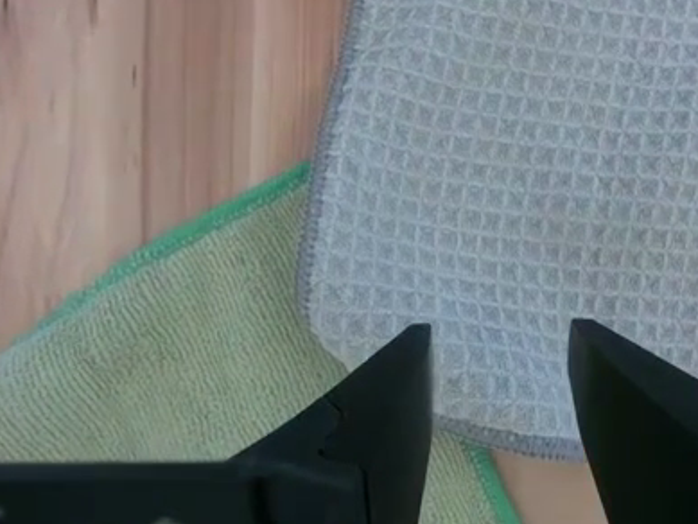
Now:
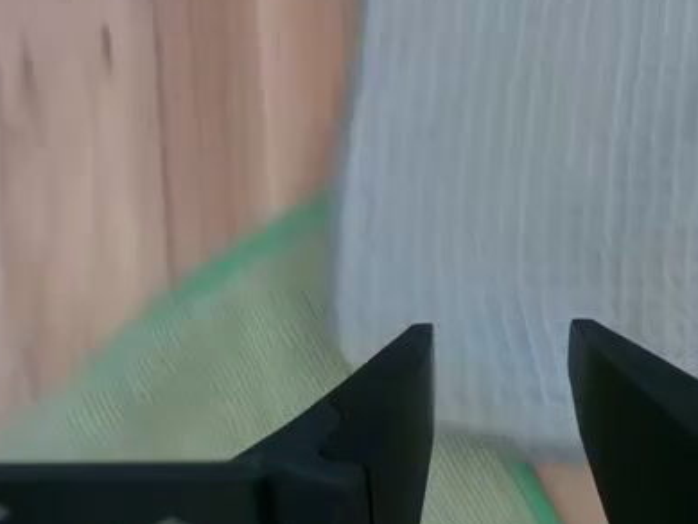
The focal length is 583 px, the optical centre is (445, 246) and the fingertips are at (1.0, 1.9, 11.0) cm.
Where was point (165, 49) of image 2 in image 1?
[156, 0]
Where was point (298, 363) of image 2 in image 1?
[264, 331]
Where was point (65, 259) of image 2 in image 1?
[32, 208]
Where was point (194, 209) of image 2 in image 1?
[172, 168]
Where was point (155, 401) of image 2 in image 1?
[113, 363]
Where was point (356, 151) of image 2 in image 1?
[343, 125]
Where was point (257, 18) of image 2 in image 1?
out of view
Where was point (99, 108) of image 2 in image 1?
[81, 54]
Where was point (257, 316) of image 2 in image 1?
[226, 281]
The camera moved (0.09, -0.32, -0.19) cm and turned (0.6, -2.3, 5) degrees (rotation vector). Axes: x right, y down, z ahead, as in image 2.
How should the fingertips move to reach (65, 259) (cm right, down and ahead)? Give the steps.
Same point in image 1: (32, 208)
Lens distortion: small
With the camera's turn undone = (32, 208) rotated by (-0.6, 2.3, -5) degrees = (65, 249)
Disparity in y = 249 − 259 = -10 px
Pixels from centre = 249 − 246 = 3 px
Depth = (focal length × move down − pixels from centre × move ahead) ÷ disparity = (583 × (-0.32) − 3 × (-0.19)) ÷ (-10) = (-186.56 − (-0.57)) ÷ (-10) = -185.99 ÷ (-10) = 18.6 cm
Right of the camera = (x − centre x) × depth ÷ focal length = (65 − 445) × 18.6 ÷ 583 = -12.1 cm
Down from the camera = (y − centre y) × depth ÷ focal length = (259 − 246) × 18.6 ÷ 583 = 0.4 cm
From the fingertips = (right, down, depth) − fingertips = (-12.1, 0.4, 18.6) − (1.0, 1.9, 11.0) = (-13.1, -1.5, 7.6) cm
Would the fingertips close on that exact spot? no
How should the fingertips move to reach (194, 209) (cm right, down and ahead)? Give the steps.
Same point in image 1: (172, 168)
Lens distortion: small
With the camera's turn undone = (172, 168) rotated by (-0.6, 2.3, -5) degrees = (195, 198)
Disparity in y = 198 − 209 = -11 px
Pixels from centre = 198 − 246 = -48 px
Depth = (focal length × move down − pixels from centre × move ahead) ÷ disparity = (583 × (-0.32) − (-48) × (-0.19)) ÷ (-11) = (-186.56 − 9.12) ÷ (-11) = -195.68 ÷ (-11) = 17.8 cm
Right of the camera = (x − centre x) × depth ÷ focal length = (194 − 445) × 17.8 ÷ 583 = -7.7 cm
Down from the camera = (y − centre y) × depth ÷ focal length = (209 − 246) × 17.8 ÷ 583 = -1.1 cm
From the fingertips = (right, down, depth) − fingertips = (-7.7, -1.1, 17.8) − (1.0, 1.9, 11.0) = (-8.7, -3.0, 6.8) cm
Would the fingertips close on that exact spot? no
